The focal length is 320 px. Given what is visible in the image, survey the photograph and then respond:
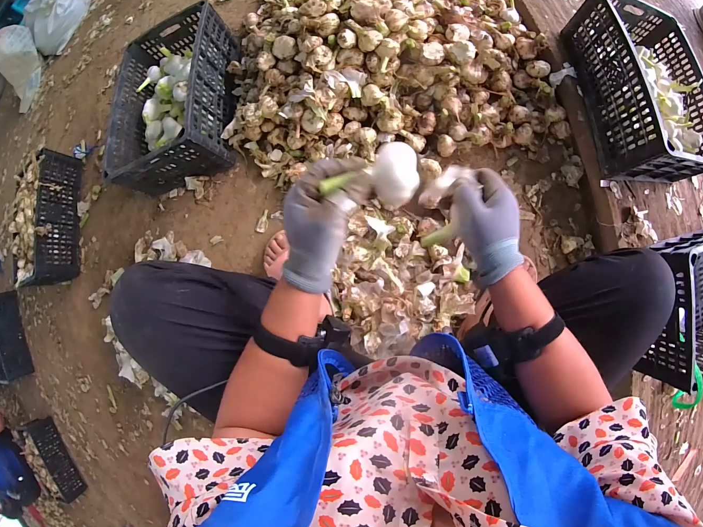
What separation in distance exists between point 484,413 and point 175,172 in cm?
85.9

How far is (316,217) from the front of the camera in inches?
11.51

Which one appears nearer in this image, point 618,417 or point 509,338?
point 618,417

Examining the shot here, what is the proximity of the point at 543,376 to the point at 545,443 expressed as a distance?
13.9cm

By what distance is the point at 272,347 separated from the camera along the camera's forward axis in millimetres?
336

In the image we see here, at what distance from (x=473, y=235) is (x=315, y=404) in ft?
0.721

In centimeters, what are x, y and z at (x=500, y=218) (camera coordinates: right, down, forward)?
(15.3, -4.8, 30.8)

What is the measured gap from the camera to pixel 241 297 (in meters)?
0.437

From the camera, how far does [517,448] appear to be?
17.1 centimetres

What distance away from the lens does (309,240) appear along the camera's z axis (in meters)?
0.302

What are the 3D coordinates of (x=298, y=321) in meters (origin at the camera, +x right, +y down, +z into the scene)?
(-0.056, 0.060, 0.334)

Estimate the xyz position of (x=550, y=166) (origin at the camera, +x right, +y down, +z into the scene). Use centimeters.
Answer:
(49.9, -25.8, 68.8)

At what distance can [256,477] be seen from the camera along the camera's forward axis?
6.99 inches

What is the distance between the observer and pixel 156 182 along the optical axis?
2.526 ft

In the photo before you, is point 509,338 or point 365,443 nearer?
point 365,443

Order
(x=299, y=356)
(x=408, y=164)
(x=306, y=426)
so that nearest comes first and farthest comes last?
(x=306, y=426) < (x=408, y=164) < (x=299, y=356)

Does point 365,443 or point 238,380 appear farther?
point 238,380

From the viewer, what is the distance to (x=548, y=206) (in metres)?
0.684

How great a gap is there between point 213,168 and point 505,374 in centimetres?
79.7

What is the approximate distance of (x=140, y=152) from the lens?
74.3cm

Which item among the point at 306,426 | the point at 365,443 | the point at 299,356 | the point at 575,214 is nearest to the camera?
the point at 365,443

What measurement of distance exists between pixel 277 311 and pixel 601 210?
0.727 meters

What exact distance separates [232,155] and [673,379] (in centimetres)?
115.7
